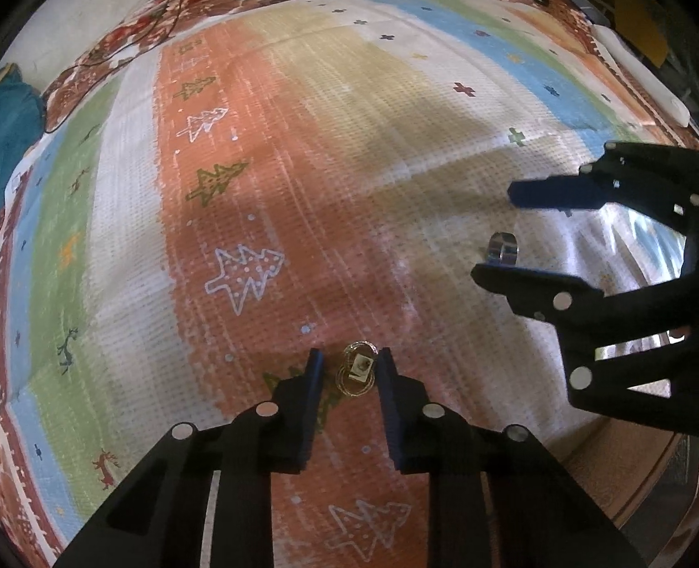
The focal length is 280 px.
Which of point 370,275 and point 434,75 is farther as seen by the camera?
point 434,75

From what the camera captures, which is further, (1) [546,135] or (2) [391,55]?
(2) [391,55]

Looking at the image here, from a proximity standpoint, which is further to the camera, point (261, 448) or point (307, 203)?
point (307, 203)

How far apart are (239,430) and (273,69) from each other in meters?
0.26

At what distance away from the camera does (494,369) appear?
0.379ft

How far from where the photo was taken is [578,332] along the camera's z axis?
2.58 inches

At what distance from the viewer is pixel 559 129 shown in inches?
6.35

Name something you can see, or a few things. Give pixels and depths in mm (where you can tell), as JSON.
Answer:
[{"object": "gold rings", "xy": [354, 376]}, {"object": "patterned cloth", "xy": [129, 244], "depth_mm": 134}]

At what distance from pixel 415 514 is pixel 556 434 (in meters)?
0.09

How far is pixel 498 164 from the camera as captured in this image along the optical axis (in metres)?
0.15

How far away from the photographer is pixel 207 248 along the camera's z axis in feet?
0.44

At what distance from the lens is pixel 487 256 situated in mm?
130

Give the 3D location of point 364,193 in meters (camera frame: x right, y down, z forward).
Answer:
(0.008, -0.047, 0.142)

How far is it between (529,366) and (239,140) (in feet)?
0.71

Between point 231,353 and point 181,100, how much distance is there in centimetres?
22.4

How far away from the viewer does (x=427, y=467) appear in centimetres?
6.1

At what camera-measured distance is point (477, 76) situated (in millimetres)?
177

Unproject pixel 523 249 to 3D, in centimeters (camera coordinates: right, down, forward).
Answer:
(9.5, -2.0, 13.2)
